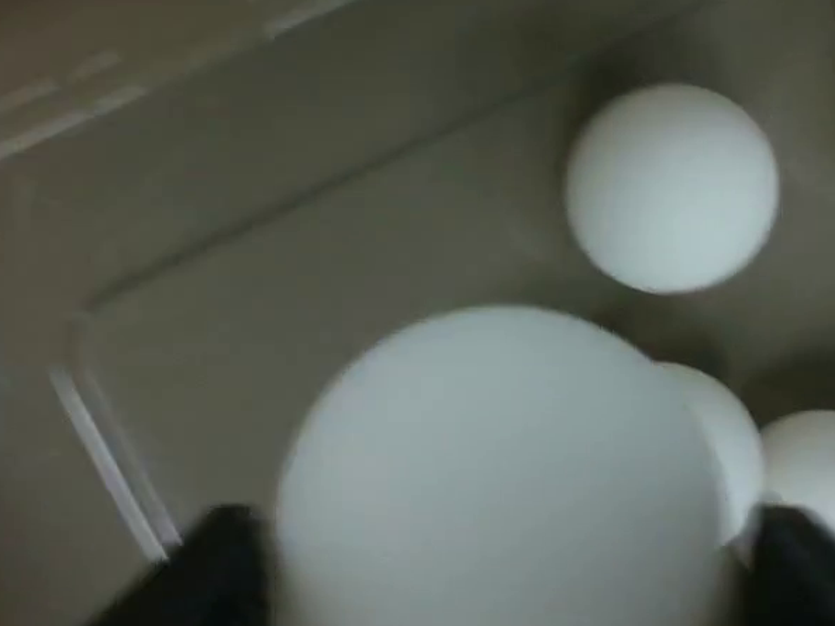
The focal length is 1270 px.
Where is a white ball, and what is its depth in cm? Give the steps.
Position in the image: (675, 163)
Edges: (568, 209), (776, 168)
Size in the image = sqrt((776 - 568)^2 + (209 - 168)^2) = 212 px
Actual size ≈ 3.9 cm
Depth = focal length * actual size / size in the image = 1270 * 3.9 / 212 = 23.4 cm
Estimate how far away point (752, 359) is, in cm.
27.3
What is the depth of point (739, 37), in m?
0.266
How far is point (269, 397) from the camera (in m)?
0.239
